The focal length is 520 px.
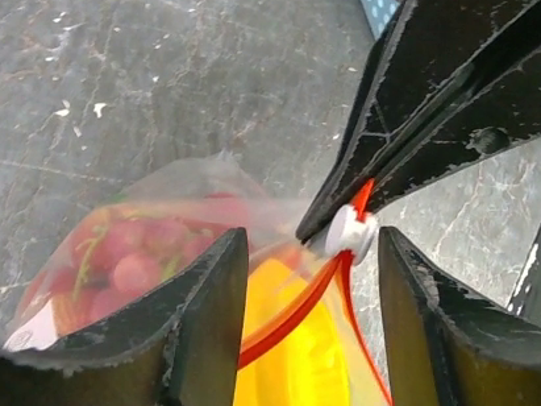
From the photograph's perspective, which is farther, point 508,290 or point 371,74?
point 508,290

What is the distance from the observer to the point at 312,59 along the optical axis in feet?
1.340

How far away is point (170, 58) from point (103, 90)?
55mm

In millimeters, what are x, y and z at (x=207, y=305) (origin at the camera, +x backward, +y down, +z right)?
(-96, 18, -11)

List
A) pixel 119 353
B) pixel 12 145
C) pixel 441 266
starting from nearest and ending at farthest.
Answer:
pixel 119 353 → pixel 12 145 → pixel 441 266

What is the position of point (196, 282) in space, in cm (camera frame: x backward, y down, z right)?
(-10.4, 1.5, -1.4)

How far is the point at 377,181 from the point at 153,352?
0.092m

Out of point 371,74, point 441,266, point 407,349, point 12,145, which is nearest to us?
point 407,349

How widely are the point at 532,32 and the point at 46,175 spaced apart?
34.6 cm

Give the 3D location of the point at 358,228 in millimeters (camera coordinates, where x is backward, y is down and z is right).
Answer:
(-144, 7, 25)

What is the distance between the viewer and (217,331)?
9.9 centimetres

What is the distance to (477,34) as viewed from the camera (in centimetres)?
10.0

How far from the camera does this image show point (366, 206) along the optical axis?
15.1 centimetres

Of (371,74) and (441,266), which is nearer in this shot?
(371,74)

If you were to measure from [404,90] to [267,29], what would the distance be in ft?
1.005

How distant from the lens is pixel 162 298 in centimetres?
9.7

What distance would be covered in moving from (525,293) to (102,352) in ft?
1.334

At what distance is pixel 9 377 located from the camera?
0.041 m

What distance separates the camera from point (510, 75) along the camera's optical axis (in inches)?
4.06

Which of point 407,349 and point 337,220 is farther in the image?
point 337,220

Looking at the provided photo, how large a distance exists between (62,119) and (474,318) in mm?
358

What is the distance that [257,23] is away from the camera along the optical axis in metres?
0.407

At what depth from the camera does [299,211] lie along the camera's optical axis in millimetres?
391
